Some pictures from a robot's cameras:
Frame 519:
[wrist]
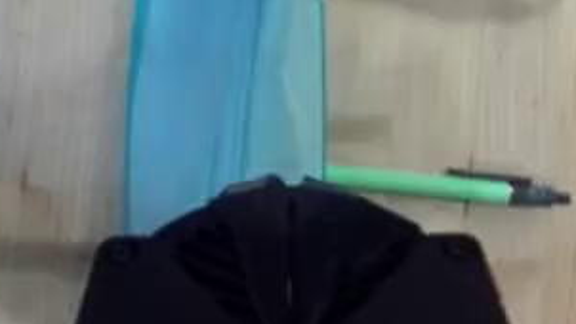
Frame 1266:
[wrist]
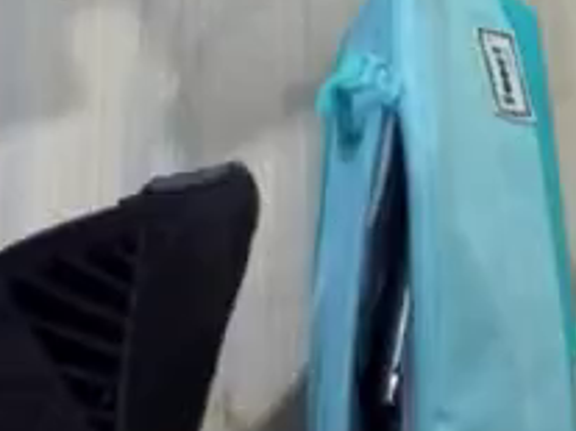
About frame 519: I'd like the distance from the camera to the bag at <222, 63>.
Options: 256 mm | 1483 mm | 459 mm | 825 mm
256 mm
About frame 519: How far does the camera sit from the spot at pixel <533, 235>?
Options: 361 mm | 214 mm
361 mm
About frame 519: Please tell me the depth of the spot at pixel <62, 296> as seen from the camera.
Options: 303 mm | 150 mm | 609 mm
303 mm
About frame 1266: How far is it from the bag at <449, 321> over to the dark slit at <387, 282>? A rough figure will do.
21 mm
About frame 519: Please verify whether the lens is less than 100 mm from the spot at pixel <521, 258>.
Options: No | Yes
No
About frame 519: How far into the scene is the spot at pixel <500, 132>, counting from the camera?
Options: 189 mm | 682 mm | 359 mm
359 mm
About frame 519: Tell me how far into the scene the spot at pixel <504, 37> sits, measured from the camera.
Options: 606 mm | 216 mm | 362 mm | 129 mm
362 mm
